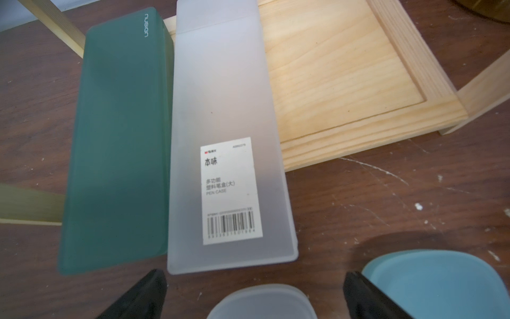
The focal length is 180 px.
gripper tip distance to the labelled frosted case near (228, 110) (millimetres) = 98
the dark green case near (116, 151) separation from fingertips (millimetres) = 121
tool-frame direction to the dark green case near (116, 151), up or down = up
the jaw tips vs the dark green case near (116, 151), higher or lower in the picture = lower
